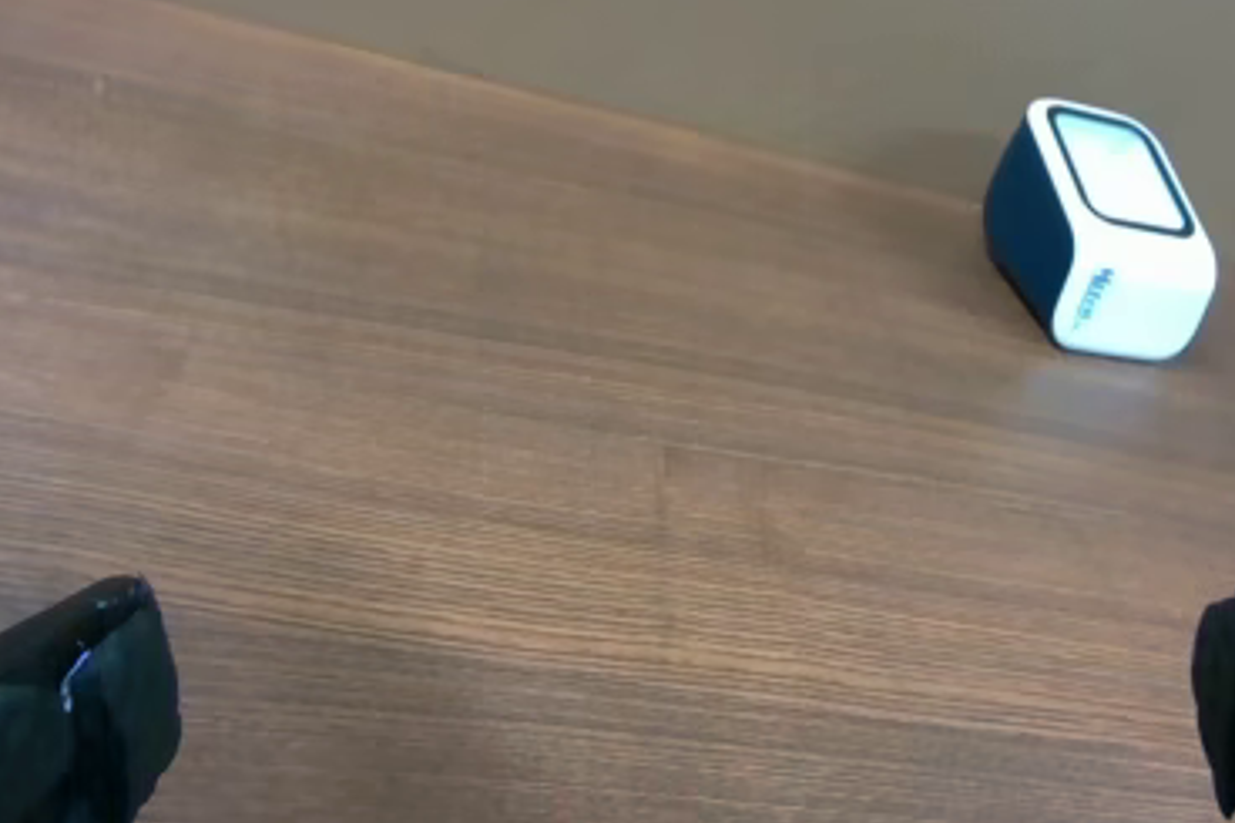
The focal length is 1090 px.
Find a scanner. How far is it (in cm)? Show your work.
Pixel: (1099, 230)
Edge pixels: (1029, 113), (1158, 356)
Size in the image = √((1158 − 1029)² + (356 − 113)²) = 275 px
Physical size ≈ 14.0 cm
Depth = focal length × physical size ÷ size in the image = 1090 × 14.0 ÷ 275 = 55.5 cm
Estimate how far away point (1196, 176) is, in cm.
67.8
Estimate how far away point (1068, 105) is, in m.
0.589
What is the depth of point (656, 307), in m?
0.463
